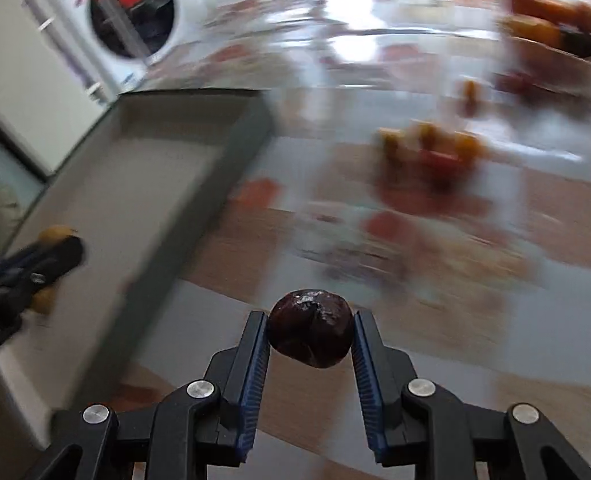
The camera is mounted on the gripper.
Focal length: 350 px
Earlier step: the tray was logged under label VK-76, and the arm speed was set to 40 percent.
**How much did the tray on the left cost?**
Can't tell from the photo.

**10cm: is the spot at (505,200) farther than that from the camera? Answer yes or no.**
Yes.

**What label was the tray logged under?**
VK-76

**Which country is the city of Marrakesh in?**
Morocco

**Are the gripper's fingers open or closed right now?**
They are partly open, with a dark, shiny round object between the tips.

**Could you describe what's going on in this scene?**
A black two-fingered gripper has a dark, glossy round object between its fingertips above a table with a shiny, patterned covering. A pale tray or box with a dark rim sits on the left, and some small orange and reddish objects are blurred in the background.

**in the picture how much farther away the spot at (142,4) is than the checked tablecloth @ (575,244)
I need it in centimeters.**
103.2

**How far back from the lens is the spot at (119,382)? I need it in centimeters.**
19.2

